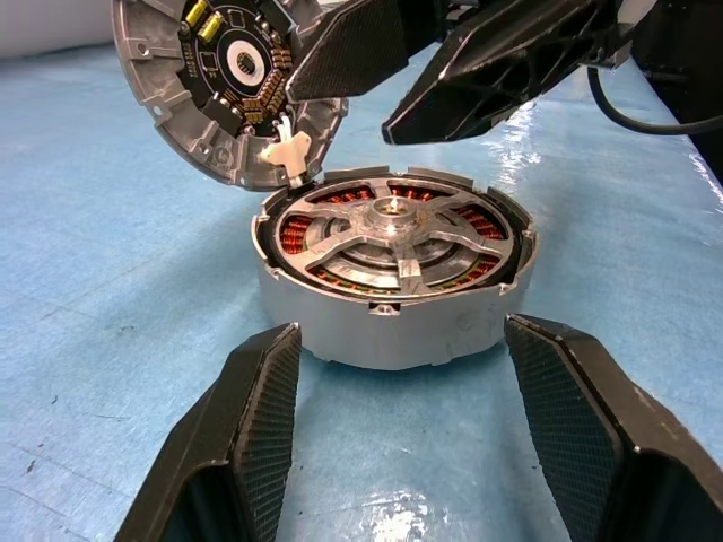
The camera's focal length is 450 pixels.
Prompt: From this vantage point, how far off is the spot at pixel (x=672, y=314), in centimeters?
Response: approximately 16.7 centimeters

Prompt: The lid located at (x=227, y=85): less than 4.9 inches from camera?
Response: nope

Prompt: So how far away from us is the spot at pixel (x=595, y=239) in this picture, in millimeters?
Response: approximately 208 millimeters

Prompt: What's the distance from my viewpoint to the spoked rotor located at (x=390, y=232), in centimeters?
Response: approximately 14.6 centimeters

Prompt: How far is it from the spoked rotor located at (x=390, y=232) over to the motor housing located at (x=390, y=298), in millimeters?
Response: approximately 35 millimeters

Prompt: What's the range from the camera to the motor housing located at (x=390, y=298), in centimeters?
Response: approximately 11.9 centimeters

